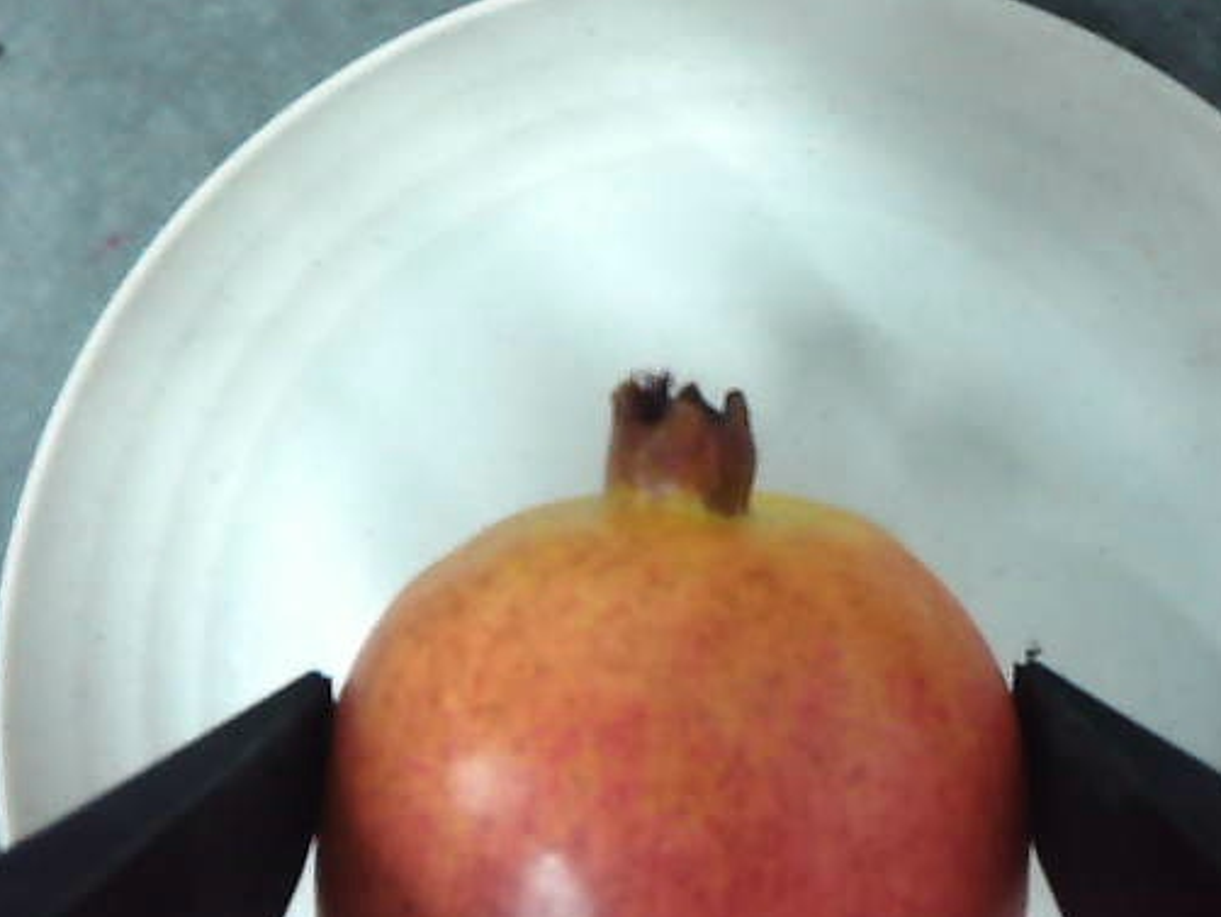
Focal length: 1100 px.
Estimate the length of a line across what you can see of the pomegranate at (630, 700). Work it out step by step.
Physical size ≈ 6.8 cm
Edges: (341, 700), (1010, 700)
Size in pixels = 1010 - 341 = 669 px
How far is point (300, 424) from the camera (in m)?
0.171
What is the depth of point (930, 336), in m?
0.163
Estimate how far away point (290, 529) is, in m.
0.171
